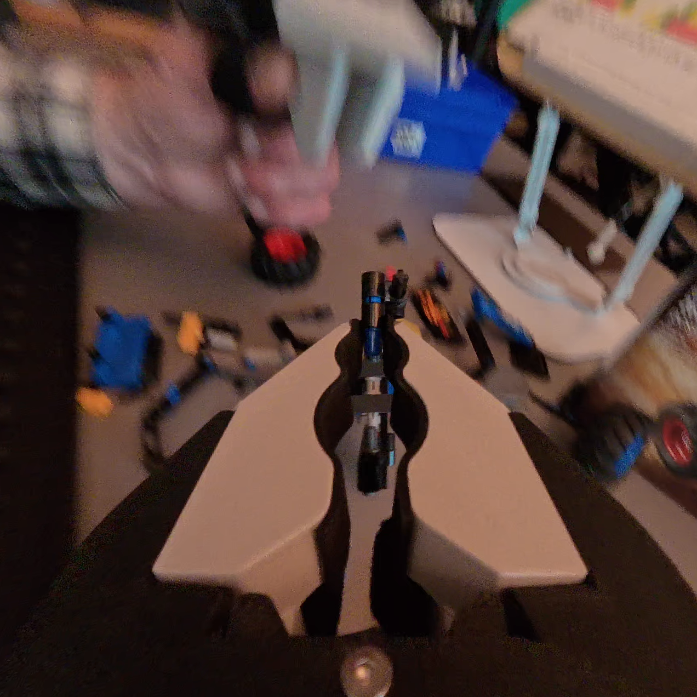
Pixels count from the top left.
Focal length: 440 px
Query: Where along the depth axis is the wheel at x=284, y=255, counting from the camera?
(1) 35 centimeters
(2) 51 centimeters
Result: (1) 35 centimeters
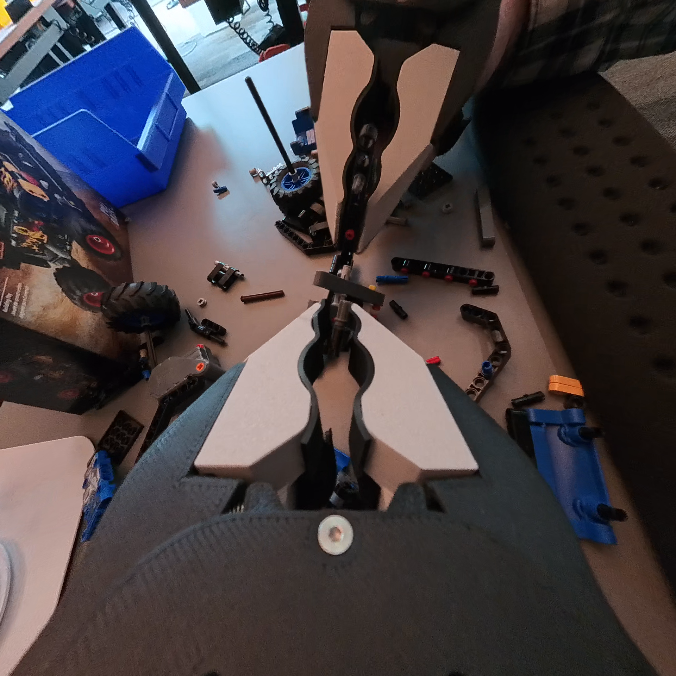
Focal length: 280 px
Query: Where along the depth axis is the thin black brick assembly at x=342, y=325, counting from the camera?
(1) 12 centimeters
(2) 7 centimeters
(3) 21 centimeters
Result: (1) 12 centimeters
